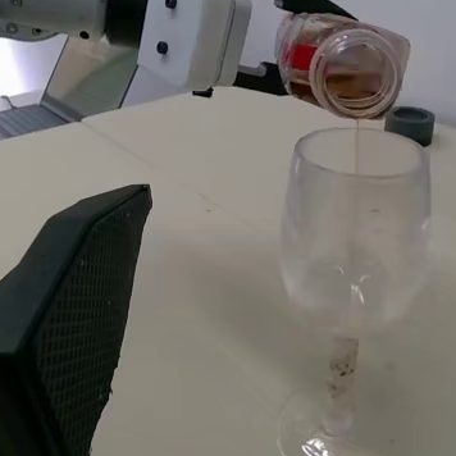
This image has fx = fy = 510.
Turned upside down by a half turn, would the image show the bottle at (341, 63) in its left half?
Yes

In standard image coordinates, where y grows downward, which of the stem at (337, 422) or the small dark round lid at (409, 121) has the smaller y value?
The small dark round lid

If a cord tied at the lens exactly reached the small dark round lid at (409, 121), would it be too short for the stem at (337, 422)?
No

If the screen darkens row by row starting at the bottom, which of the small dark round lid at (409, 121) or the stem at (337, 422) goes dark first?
The stem

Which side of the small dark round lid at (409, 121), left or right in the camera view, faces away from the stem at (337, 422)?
Right

